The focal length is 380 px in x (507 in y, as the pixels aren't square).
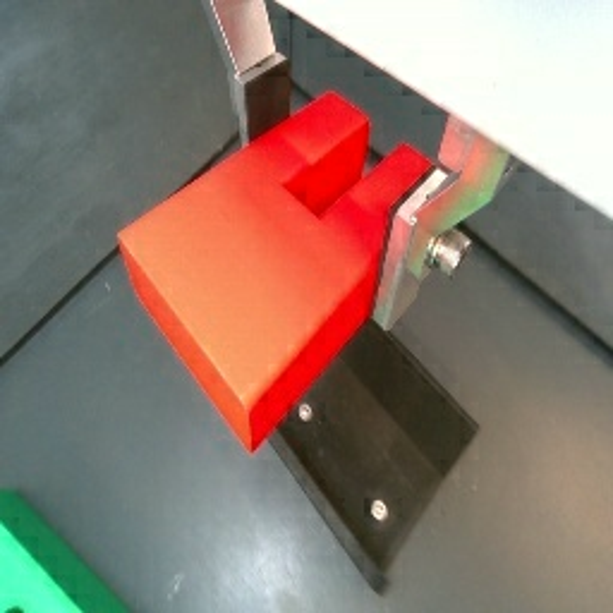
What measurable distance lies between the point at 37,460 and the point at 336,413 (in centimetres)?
25.5

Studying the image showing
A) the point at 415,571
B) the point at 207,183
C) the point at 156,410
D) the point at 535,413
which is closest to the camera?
the point at 207,183

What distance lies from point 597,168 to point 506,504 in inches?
10.19

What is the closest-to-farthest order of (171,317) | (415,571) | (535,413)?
(171,317) < (415,571) < (535,413)

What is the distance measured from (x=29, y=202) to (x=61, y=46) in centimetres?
10.9

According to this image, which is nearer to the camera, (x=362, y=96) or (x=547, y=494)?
(x=547, y=494)

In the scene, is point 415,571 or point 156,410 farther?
point 156,410

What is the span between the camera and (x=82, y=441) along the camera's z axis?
0.316 m

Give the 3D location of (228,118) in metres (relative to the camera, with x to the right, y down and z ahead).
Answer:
(-0.077, -0.156, 0.407)

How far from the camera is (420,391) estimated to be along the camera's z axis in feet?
0.887

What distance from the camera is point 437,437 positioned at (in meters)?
0.268

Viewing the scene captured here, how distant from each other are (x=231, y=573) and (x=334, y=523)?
91 millimetres

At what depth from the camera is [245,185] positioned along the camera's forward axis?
0.136 metres

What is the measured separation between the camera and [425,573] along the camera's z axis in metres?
0.256

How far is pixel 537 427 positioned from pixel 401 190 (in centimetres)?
22.5

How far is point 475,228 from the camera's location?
0.335 metres

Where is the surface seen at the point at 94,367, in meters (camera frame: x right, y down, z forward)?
(-0.187, 0.040, 0.340)

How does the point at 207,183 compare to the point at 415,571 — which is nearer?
the point at 207,183

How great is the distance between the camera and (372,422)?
11.39 inches

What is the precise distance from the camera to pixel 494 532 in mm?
260

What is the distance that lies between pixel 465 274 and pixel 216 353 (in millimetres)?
290

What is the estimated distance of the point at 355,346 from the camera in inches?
11.78

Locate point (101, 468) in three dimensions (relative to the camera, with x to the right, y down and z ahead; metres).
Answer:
(-0.163, 0.099, 0.307)
